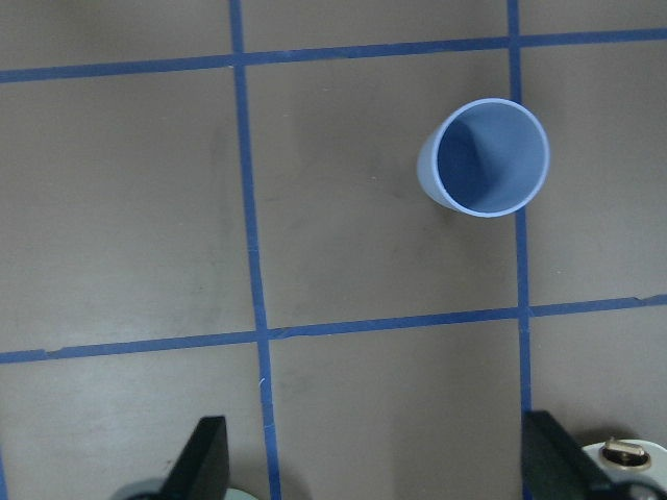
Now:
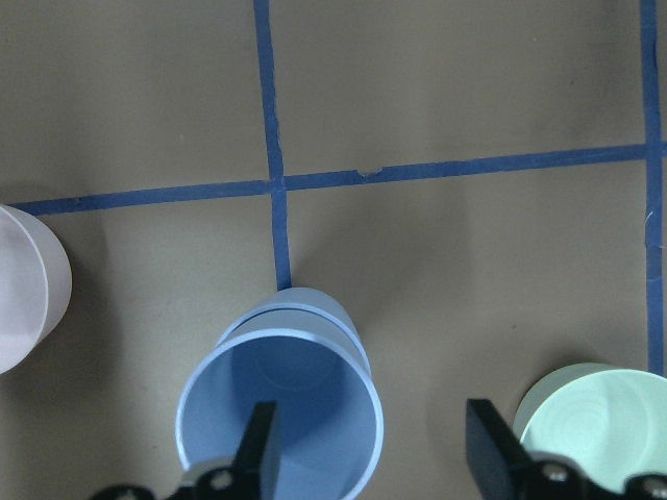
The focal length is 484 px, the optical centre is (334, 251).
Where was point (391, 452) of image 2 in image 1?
out of view
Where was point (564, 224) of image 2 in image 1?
[201, 387]
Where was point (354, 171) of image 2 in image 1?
[42, 350]
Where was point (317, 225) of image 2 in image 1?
[15, 389]
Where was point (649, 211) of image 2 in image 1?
[262, 378]
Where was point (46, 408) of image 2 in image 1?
out of view
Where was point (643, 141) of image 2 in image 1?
[254, 329]
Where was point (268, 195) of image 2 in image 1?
out of view
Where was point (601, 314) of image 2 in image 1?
[232, 451]
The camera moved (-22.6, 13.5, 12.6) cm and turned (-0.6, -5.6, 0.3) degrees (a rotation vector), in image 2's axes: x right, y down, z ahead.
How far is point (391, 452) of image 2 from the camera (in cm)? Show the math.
Same point in image 1: out of view, so can't triangulate
Estimated depth ≈ 33.7 cm
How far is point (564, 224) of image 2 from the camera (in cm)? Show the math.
Same point in image 1: (201, 387)
Lens distortion: small
Corrected for the turn = (201, 387) rotated by (0.6, 5.6, -0.3) degrees = (252, 379)
Disparity in x = 252 - 564 = -312 px
Pixels from centre = 252 - 334 = -82 px
Depth = (focal length · move right - pixels from centre · move ahead) / disparity = (484 · (-22.6) - (-82) · 12.6) / (-312) = (-10938.4 - (-1033.2)) / (-312) = -9905.2 / (-312) = 31.7 cm
